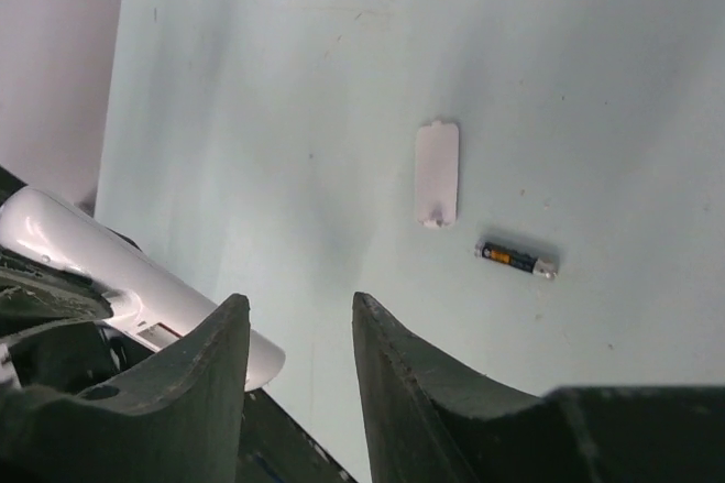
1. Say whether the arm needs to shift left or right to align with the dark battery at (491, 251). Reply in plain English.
The lateral correction needed for the dark battery at (491, 251) is to the right.
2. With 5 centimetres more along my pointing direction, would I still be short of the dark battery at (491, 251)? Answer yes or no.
yes
